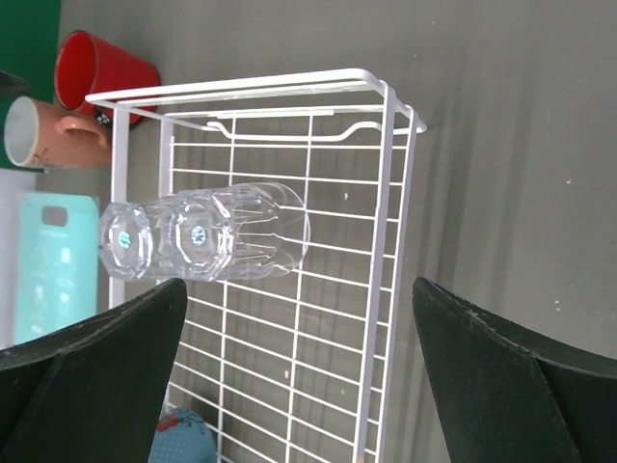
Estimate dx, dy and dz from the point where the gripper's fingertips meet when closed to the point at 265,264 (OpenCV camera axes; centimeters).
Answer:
(-2.8, 0.2, 13.5)

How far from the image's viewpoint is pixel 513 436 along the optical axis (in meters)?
0.078

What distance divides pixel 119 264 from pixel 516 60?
13.65 inches

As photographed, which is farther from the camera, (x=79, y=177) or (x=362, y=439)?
(x=79, y=177)

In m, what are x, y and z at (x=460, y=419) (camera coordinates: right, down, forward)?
(0.042, 0.051, 0.104)

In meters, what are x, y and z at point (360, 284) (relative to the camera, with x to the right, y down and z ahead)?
(0.045, 0.043, 0.333)

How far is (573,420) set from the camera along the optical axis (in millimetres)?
61

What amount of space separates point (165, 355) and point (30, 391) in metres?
0.062

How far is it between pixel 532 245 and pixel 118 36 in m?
0.567

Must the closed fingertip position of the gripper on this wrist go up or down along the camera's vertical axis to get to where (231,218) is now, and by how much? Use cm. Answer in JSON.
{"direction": "up", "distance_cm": 3.1}

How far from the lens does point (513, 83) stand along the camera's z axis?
10.75 inches

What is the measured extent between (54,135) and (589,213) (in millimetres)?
534

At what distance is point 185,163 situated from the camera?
44.8 cm

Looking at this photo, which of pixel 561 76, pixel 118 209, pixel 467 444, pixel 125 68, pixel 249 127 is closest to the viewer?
pixel 467 444

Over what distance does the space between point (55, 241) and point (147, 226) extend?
422 millimetres

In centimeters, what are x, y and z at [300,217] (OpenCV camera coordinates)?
(-0.7, -1.4, 31.3)

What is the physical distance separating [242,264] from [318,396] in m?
0.171

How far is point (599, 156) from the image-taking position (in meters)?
0.248

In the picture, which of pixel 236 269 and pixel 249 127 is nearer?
pixel 236 269

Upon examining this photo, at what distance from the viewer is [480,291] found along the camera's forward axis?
28.5 cm

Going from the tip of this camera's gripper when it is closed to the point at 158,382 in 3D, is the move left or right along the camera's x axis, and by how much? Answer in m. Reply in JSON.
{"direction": "left", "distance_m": 0.044}

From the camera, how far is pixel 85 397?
0.264 ft

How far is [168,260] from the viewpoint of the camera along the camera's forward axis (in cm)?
30.6

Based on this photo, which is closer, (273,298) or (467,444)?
(467,444)

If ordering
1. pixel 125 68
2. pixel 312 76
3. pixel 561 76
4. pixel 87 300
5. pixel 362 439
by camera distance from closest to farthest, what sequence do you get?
pixel 312 76 < pixel 362 439 < pixel 561 76 < pixel 125 68 < pixel 87 300

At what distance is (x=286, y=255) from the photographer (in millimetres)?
303

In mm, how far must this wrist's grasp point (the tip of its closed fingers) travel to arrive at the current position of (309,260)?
212
